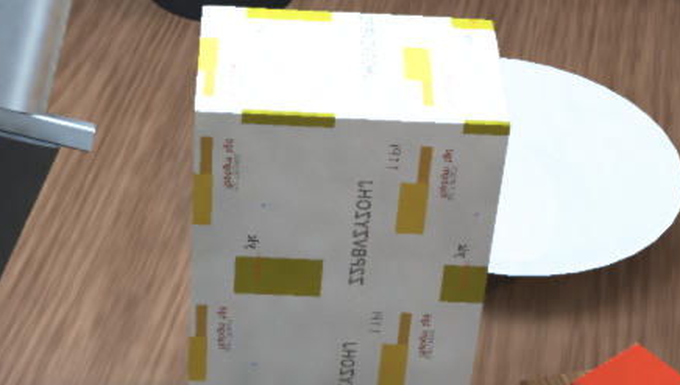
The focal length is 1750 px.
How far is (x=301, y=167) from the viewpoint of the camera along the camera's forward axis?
1.671 feet

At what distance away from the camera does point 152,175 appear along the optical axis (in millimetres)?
735

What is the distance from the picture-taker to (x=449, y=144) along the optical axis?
0.506m

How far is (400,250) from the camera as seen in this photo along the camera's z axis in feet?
1.735

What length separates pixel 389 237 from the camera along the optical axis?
1.725 feet

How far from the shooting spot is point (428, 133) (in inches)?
19.80

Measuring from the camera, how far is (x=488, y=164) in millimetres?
510
